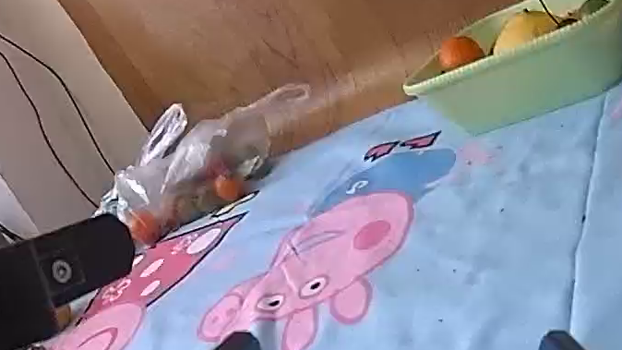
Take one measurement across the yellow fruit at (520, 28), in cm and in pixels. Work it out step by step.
Physical size ≈ 4.2 cm
Edge pixels: (496, 40), (550, 15)
Size in pixels = √((550 - 496)² + (40 - 15)²) = 60 px
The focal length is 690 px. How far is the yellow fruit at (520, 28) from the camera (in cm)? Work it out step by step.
Depth = focal length · physical size / size in pixels = 690 · 4.2 / 60 = 48.3 cm
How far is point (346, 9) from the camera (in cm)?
72.6
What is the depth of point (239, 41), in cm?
80.1
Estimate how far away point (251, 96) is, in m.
0.84
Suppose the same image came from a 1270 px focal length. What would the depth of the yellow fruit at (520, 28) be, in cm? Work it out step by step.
Depth = focal length · physical size / size in pixels = 1270 · 4.2 / 60 = 88.9 cm
